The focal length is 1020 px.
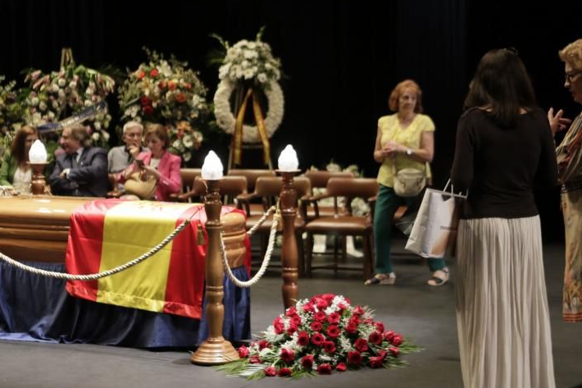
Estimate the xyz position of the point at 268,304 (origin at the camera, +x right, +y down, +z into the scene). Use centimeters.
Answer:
(-15, 72, 666)

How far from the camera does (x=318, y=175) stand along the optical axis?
8692mm

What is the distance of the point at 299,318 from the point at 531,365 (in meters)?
1.56

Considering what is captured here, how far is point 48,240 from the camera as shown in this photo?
561cm

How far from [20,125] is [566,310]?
6.23 meters

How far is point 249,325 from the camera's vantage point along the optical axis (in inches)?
212

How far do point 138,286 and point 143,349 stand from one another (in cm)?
34

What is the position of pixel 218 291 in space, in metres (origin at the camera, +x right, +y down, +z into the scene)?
(-0.35, 0.47, 4.93)

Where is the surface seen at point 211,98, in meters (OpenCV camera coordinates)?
(-0.92, -1.09, 11.76)

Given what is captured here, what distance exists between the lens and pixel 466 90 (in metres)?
9.60

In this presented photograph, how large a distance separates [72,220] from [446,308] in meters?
2.43

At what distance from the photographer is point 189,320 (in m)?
5.26

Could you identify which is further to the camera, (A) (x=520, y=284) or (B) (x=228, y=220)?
(B) (x=228, y=220)

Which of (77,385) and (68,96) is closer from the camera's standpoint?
(77,385)

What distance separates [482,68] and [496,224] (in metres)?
0.54

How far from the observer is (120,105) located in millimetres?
9707

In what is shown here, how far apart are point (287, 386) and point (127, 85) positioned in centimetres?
596

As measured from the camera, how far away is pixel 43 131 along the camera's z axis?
29.0 ft

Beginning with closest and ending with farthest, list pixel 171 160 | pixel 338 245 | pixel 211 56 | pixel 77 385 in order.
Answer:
pixel 77 385
pixel 171 160
pixel 338 245
pixel 211 56

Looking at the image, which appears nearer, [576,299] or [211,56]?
[576,299]

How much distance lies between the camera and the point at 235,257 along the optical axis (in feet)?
17.5

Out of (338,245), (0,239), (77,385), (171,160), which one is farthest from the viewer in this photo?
(338,245)

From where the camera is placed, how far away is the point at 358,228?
764 centimetres
